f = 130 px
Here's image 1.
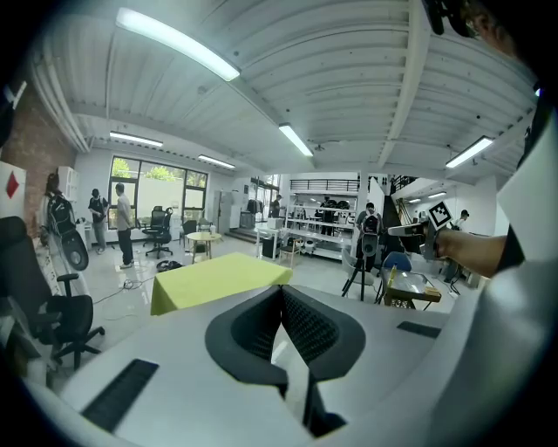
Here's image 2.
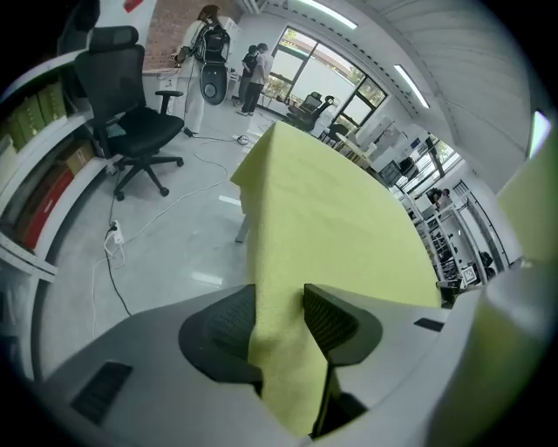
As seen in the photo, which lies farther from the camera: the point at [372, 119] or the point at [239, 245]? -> the point at [372, 119]
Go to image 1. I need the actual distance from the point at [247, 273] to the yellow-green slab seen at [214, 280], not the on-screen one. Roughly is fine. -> 29 cm
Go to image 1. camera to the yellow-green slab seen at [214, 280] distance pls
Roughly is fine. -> 91 cm
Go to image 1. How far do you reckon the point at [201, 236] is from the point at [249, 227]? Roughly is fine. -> 595 cm
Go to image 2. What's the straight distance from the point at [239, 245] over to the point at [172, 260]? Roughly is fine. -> 57 cm
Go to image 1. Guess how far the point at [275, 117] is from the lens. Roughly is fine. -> 233 cm
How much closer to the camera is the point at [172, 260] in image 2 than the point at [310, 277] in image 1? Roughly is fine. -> 241 cm
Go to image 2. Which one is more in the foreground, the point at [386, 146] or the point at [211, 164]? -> the point at [211, 164]
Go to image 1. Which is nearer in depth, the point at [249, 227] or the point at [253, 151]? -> the point at [253, 151]
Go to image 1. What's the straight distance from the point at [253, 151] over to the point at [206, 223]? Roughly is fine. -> 377 cm
